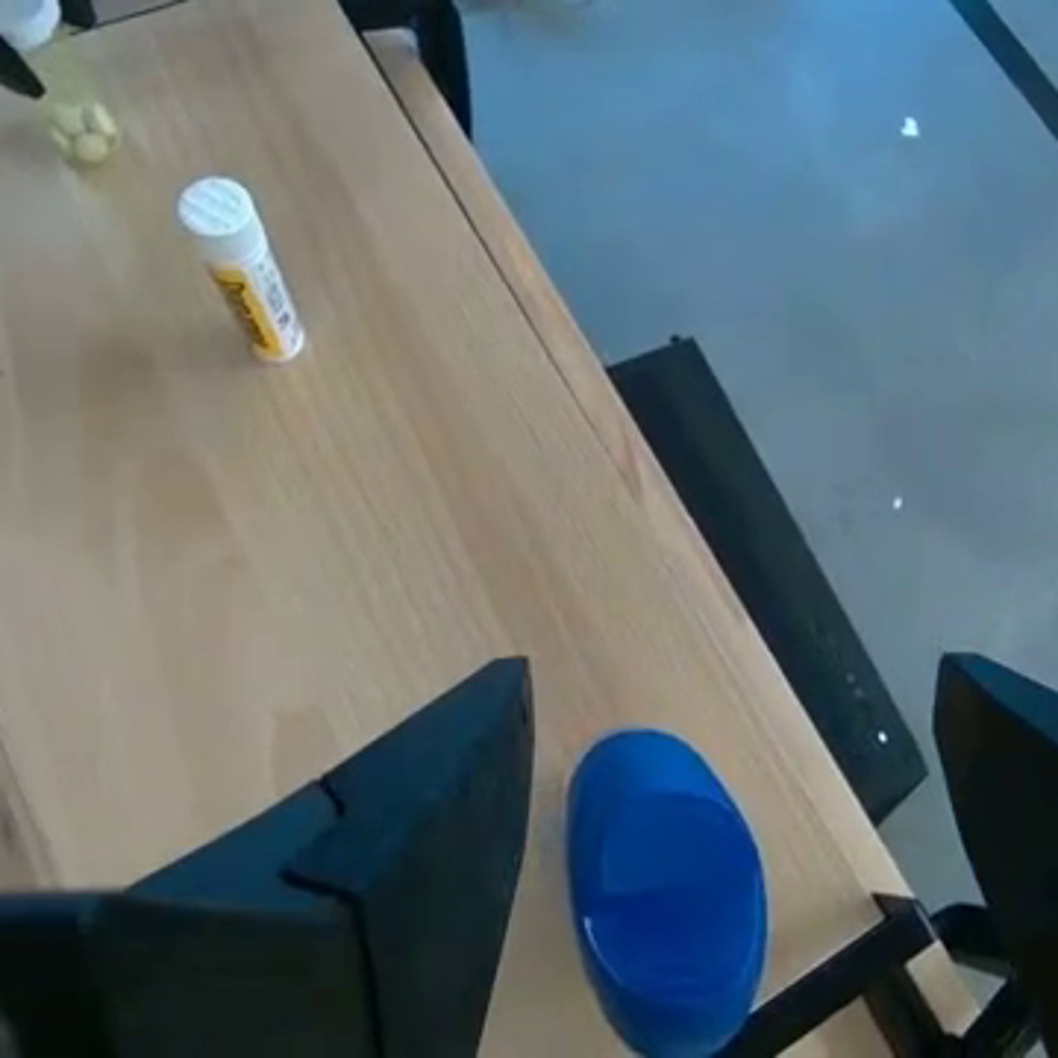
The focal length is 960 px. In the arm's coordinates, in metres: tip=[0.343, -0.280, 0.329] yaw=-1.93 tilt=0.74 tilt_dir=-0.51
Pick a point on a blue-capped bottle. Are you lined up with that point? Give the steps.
Blue-capped bottle: at (671, 880)
Spot straight below the gripper: (647, 786)
Offset right in the image: about 0.006 m
Offset up in the image: about -0.018 m
Image right, in the arm's axes = (cos(yaw), sin(yaw)) = (cos(-1.93), sin(-1.93)) = (-0.352, -0.936)
Image up, in the arm's axes = (-sin(yaw), cos(yaw)) = (0.936, -0.352)
Move = offset right * image right + offset up * image up = 0.006 * (-0.352, -0.936) + (-0.018) * (0.936, -0.352) = (-0.019, 0.001) m
New position = tip + move = (0.343, -0.280) + (-0.019, 0.001) = (0.324, -0.279) m
Length of the move = sqrt((-0.019)^2 + 0.001^2) = 0.019 m
Lined up (within 0.02 m)? 0.019 < 0.02, so yes
